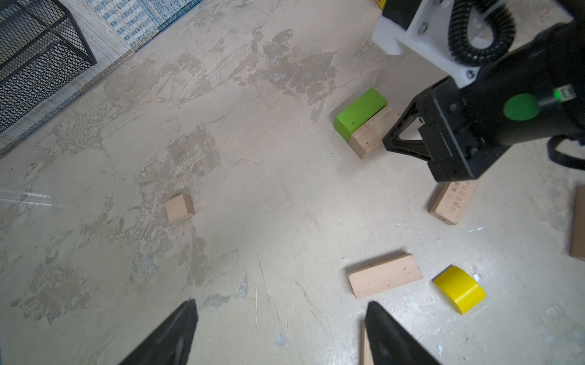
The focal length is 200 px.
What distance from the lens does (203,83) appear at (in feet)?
1.17

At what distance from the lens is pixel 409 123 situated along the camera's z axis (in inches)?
7.94

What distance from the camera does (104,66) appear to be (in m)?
0.42

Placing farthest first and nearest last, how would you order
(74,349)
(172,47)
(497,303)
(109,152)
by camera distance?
1. (172,47)
2. (109,152)
3. (74,349)
4. (497,303)

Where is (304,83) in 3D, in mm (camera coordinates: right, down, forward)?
(36, -136, 320)

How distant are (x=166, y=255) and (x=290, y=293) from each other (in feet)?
0.60

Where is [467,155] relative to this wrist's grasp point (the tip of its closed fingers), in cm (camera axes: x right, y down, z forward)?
(13.2, -6.4, 5.0)

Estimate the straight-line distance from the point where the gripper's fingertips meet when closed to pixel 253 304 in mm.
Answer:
193

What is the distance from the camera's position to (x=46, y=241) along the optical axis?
1.103 feet

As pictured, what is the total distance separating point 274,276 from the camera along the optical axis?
260mm

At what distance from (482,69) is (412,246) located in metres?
0.18

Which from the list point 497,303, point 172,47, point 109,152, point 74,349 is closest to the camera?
point 497,303

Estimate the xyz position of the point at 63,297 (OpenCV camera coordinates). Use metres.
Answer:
(-0.325, 0.171, 0.306)

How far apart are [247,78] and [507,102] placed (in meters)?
0.31

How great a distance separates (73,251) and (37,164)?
0.19 metres

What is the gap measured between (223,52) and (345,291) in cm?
39.7

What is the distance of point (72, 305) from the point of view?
30.0 cm

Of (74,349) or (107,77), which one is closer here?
(74,349)

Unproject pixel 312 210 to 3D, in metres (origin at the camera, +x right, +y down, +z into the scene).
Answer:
(0.041, 0.042, 0.271)

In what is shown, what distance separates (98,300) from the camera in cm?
29.5

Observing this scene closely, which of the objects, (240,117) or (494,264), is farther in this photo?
(240,117)

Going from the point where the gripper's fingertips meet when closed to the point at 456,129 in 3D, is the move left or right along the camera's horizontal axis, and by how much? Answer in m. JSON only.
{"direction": "right", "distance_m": 0.123}

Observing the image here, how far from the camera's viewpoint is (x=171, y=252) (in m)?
0.29

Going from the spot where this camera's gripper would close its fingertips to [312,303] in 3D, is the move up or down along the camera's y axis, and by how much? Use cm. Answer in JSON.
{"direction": "down", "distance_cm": 9.2}

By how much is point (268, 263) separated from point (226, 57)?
0.33m

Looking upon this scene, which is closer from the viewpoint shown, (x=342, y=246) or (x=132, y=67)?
(x=342, y=246)

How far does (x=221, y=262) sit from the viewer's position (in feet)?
0.91
